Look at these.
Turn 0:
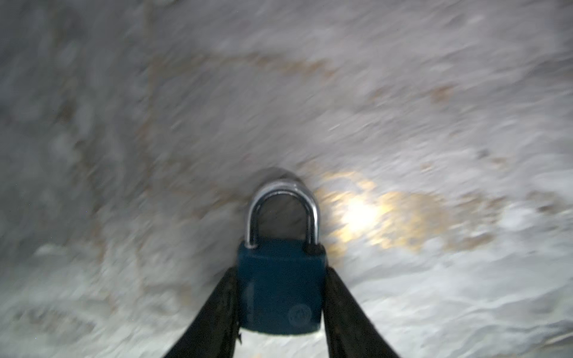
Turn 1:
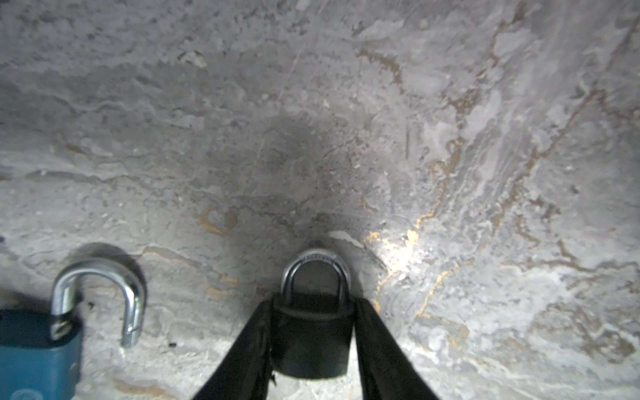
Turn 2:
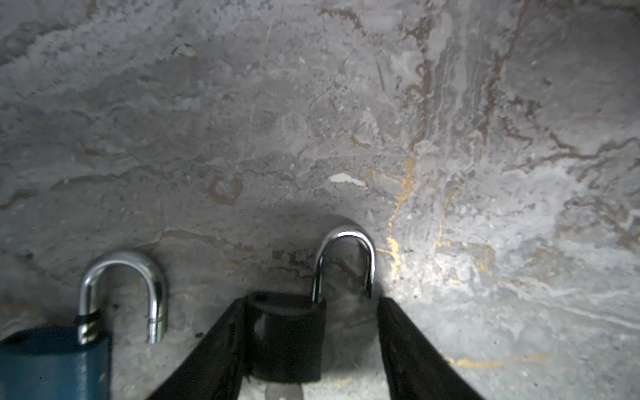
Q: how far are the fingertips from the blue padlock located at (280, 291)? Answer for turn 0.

0.011m

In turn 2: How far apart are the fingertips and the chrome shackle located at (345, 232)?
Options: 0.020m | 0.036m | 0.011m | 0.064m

0.036m

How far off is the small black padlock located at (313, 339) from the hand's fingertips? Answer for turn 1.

0.012m

